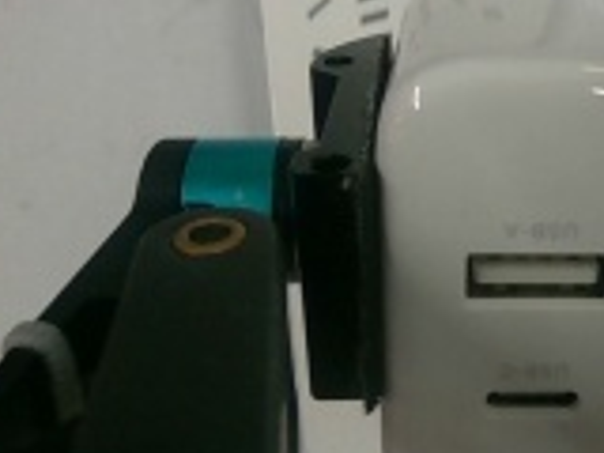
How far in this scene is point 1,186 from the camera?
0.934 ft

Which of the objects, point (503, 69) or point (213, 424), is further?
point (503, 69)

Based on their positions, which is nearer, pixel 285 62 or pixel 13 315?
pixel 285 62

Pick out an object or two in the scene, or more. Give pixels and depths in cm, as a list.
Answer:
- white USB charger (534,262): 8.6 cm

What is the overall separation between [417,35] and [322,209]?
25 millimetres

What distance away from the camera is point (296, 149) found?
9.9 centimetres

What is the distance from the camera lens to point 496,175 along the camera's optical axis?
0.272 ft

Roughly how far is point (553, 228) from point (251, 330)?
3.5 centimetres

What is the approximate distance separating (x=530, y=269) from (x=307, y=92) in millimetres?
130

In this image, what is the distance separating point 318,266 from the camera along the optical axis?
89mm

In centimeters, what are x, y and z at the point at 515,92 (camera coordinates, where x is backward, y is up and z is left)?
(-7.9, 1.3, -2.1)

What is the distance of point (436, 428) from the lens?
96mm

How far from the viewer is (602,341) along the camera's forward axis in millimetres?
88

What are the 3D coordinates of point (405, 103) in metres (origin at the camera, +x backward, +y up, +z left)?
(-0.083, 0.013, -0.011)

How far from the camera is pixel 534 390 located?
0.092 meters

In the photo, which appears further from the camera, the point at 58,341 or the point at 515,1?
the point at 515,1

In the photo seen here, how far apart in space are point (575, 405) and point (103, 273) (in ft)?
0.175

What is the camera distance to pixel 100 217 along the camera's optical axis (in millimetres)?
266
